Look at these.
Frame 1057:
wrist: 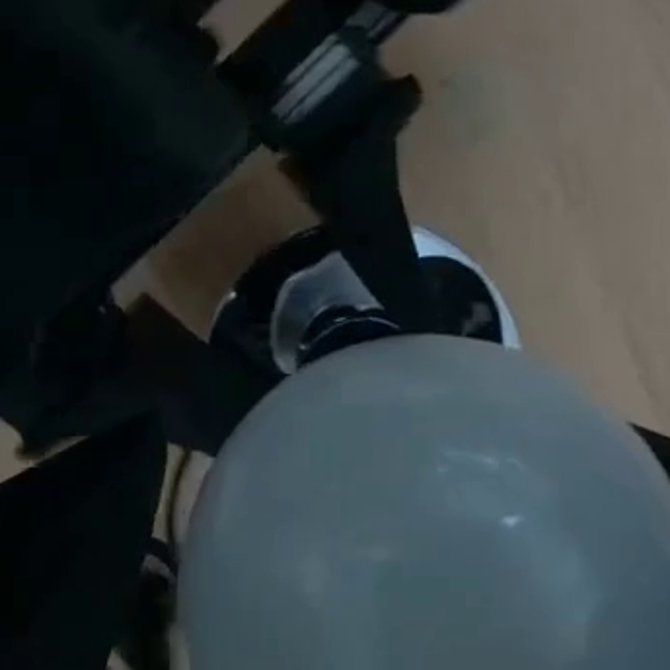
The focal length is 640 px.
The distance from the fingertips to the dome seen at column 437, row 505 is 0.043 m.
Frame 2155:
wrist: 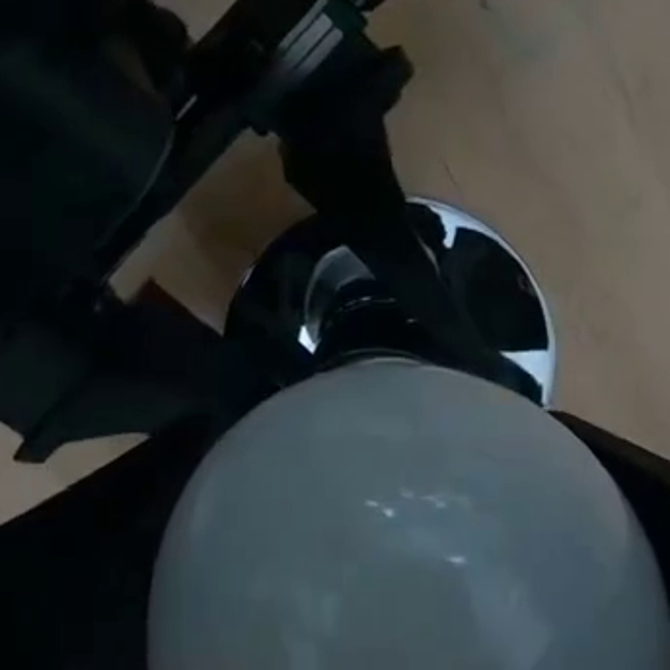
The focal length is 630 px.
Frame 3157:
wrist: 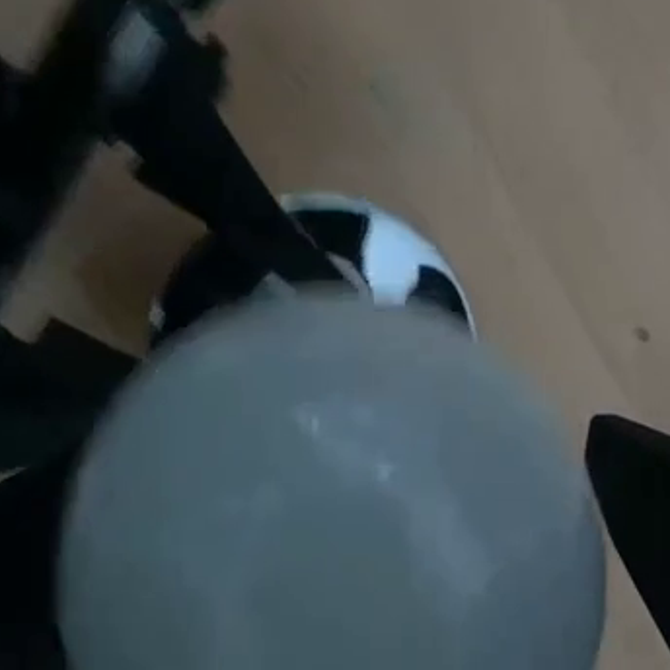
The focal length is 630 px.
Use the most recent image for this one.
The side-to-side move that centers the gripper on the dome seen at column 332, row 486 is 0.009 m to the left.
